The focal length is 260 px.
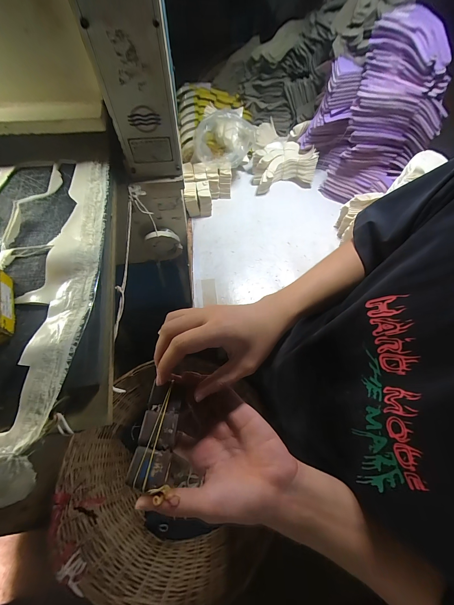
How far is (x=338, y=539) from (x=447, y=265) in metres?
0.252

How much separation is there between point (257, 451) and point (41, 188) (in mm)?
537

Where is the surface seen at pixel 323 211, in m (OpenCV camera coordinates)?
(0.297, -0.281, 0.801)

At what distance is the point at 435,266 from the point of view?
0.709 ft

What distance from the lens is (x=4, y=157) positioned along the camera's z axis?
0.488m

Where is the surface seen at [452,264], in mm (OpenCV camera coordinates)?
(177, -30, 205)

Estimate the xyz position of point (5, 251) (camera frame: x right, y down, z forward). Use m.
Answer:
(-0.340, -0.079, 0.399)

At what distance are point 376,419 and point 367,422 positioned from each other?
13 millimetres

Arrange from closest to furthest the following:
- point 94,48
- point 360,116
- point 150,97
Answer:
point 94,48 < point 150,97 < point 360,116

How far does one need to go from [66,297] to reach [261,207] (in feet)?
1.967

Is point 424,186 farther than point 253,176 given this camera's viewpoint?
No

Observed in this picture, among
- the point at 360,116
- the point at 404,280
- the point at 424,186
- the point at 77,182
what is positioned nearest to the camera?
the point at 404,280

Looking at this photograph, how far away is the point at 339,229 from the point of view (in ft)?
2.408

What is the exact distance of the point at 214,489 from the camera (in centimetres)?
22.8

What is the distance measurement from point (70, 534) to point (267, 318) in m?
0.842

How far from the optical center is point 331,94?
2.172 ft

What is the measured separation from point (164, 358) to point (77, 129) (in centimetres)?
42.6

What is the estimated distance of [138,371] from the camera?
0.880 metres

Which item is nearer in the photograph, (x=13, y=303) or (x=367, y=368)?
(x=367, y=368)

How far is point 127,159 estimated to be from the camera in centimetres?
50.0

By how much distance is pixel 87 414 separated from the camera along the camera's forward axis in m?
0.350

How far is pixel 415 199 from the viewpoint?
31.4cm

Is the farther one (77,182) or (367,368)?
(77,182)
